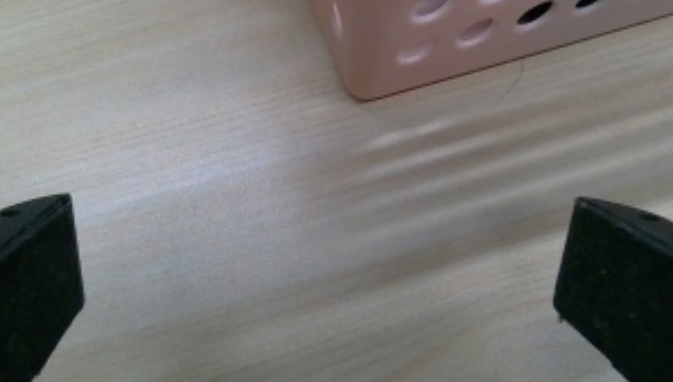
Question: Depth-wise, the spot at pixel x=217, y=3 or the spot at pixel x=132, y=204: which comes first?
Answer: spot at pixel x=132, y=204

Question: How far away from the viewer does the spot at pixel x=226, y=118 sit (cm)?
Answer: 13.7

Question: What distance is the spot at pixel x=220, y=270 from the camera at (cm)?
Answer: 12.2

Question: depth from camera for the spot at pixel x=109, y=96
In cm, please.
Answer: 13.9

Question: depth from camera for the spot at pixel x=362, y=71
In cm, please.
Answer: 12.5

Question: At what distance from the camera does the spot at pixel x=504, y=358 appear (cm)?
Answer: 11.8

